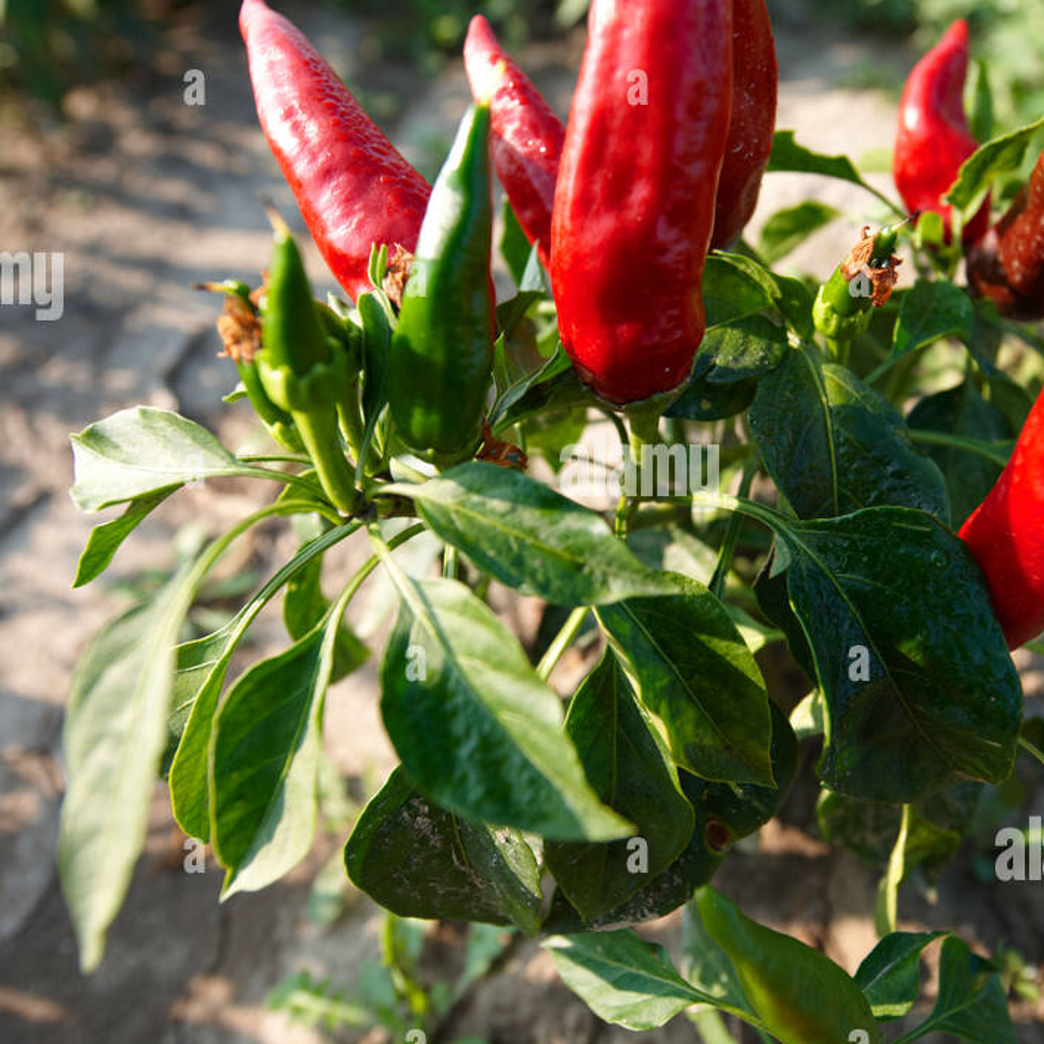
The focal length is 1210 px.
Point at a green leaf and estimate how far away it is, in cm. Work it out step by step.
Pixel: (115, 752)
Edge pixels: (87, 973), (214, 542)
Size in the image = √((214 − 87)² + (973 − 542)²) = 449 px
Actual size ≈ 7.5 cm
Distance from the camera = focal length × actual size ÷ size in the image = 1210 × 7.5 ÷ 449 = 20.2 cm
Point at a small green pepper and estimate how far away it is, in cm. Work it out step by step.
Pixel: (451, 309)
Edge pixels: (433, 461), (474, 108)
Size in the image = √((474 − 433)² + (461 − 108)²) = 355 px
Actual size ≈ 6.7 cm
Distance from the camera = focal length × actual size ÷ size in the image = 1210 × 6.7 ÷ 355 = 22.8 cm
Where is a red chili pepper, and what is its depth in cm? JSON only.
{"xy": [656, 114], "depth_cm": 23.1}
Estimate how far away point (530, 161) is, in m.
0.304
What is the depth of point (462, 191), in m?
0.223
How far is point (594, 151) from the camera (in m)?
0.237
